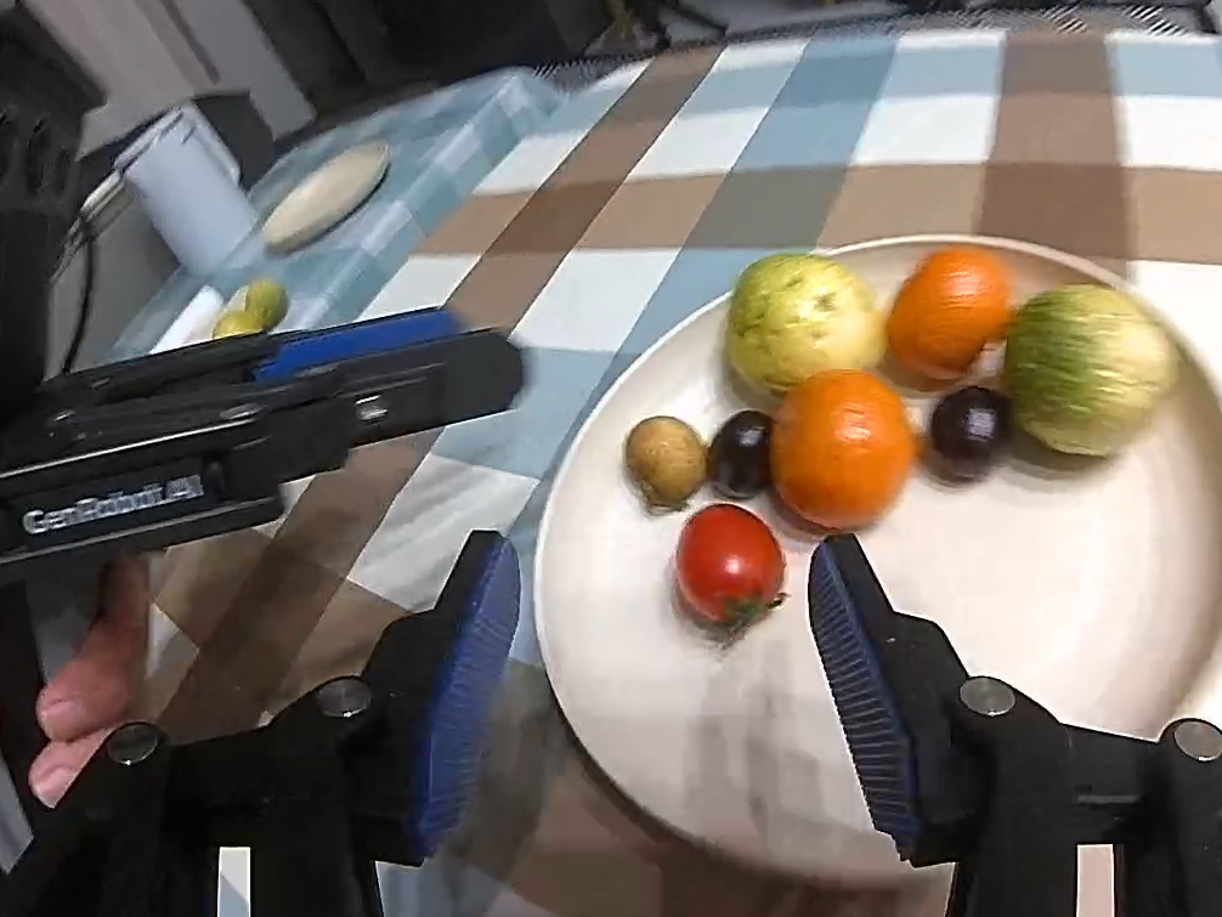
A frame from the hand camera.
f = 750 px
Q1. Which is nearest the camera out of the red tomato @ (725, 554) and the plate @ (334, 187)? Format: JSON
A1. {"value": "red tomato"}

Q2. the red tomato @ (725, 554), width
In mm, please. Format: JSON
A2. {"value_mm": 28}

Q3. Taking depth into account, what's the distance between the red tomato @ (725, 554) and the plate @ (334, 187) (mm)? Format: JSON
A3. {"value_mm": 841}

